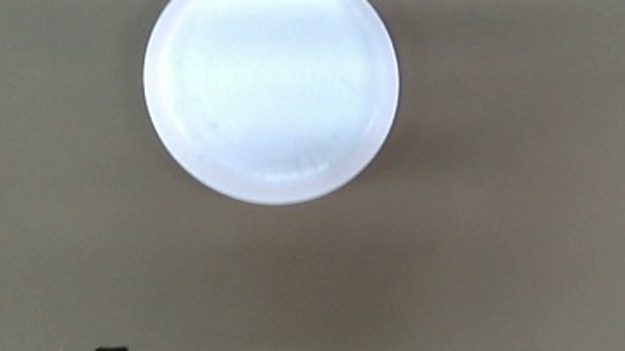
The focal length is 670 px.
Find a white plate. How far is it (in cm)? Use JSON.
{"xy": [271, 73], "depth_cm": 50.1}
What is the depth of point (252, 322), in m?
0.562
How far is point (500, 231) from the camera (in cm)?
55.0
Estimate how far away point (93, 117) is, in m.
0.504
